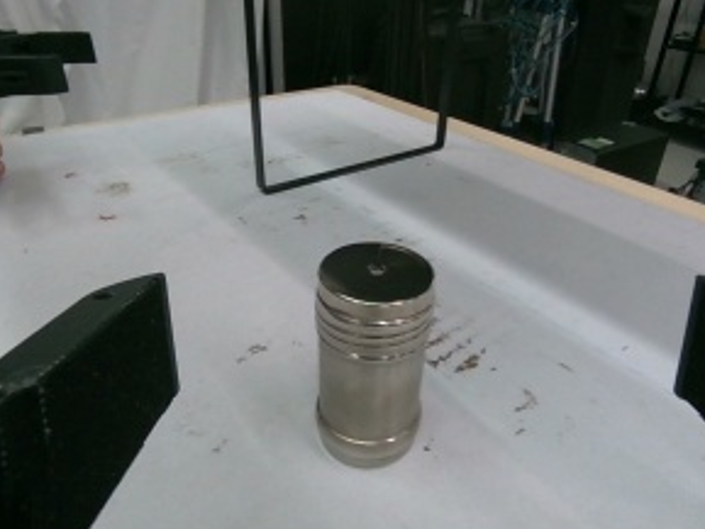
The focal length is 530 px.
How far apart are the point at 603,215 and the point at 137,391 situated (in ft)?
1.289

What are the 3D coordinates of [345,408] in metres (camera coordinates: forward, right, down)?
(0.193, -0.002, 0.052)

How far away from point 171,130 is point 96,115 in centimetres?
133.7

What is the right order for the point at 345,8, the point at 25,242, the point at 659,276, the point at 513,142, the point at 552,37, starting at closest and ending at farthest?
the point at 659,276 < the point at 25,242 < the point at 513,142 < the point at 345,8 < the point at 552,37

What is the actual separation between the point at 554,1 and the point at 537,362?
7.568ft

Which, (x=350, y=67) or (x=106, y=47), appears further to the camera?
(x=350, y=67)

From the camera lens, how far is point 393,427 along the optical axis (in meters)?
0.197

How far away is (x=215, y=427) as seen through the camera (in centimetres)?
22.3

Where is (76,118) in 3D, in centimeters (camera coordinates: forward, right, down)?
(167.1, -85.1, -45.4)

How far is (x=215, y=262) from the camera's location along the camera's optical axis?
332 millimetres

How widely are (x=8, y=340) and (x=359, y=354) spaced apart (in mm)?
196

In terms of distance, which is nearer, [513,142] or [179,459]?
[179,459]

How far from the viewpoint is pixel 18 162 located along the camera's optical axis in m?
0.473

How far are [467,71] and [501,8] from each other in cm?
49.1

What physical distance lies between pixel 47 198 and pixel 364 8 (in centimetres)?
194.3

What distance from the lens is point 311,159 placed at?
0.486 m

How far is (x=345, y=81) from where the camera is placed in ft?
7.158

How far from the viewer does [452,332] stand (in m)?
0.277

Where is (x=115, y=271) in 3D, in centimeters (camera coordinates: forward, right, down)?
(32.2, -14.1, 0.4)

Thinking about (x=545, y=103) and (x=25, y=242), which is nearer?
(x=25, y=242)

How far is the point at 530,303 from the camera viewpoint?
0.300 metres

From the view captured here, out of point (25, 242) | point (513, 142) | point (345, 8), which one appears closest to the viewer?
point (25, 242)

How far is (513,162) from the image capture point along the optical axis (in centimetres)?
49.3
